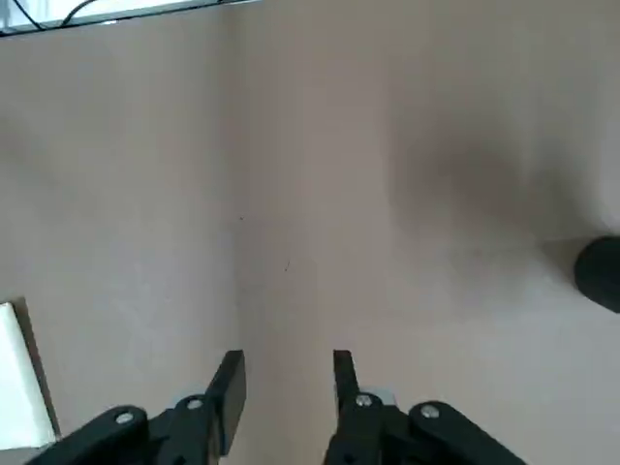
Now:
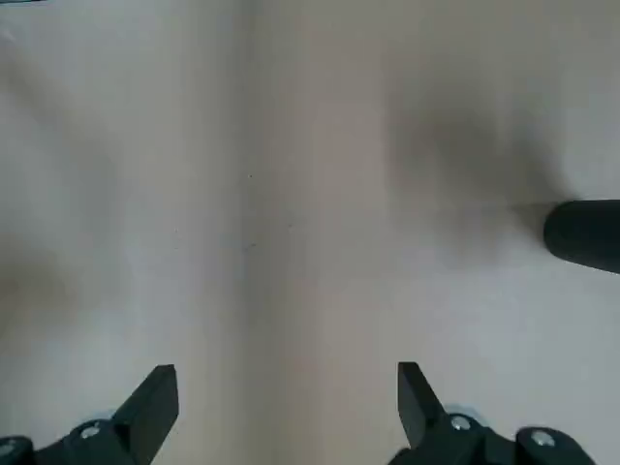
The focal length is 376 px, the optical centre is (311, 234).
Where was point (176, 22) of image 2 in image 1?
[152, 53]
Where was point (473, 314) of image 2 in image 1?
[493, 364]
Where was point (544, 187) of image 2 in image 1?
[577, 222]
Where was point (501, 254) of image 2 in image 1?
[525, 298]
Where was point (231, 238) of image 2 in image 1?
[224, 286]
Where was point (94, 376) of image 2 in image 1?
hidden
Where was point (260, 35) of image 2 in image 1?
[243, 62]
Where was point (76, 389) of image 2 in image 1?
hidden
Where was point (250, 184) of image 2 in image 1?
[242, 228]
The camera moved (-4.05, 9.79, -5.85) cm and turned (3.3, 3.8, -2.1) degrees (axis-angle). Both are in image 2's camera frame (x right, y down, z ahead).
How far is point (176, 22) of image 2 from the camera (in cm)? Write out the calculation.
Same point in image 1: (152, 53)
Lens distortion: small
With the camera's turn undone = (152, 53) rotated by (-3.3, -3.8, 2.1) degrees = (133, 68)
Shift in y = 68 − 22 = 46 px
Pixels from centre = 68 − 234 = -166 px
Depth = (focal length × move down − pixels from centre × move ahead) ÷ shift = (376 × 9.79 − (-166) × (-5.85)) ÷ 46 = (3681.04 − 971.1) ÷ 46 = 2709.94 ÷ 46 = 58.9 cm
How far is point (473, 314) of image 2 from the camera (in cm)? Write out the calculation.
Same point in image 1: (493, 364)
Lens distortion: small
With the camera's turn undone = (493, 364) rotated by (-3.3, -3.8, 2.1) degrees = (462, 391)
Shift in y = 391 − 314 = 77 px
Pixels from centre = 391 − 234 = 157 px
Depth = (focal length × move down − pixels from centre × move ahead) ÷ shift = (376 × 9.79 − 157 × (-5.85)) ÷ 77 = (3681.04 − (-918.45)) ÷ 77 = 4599.49 ÷ 77 = 59.7 cm
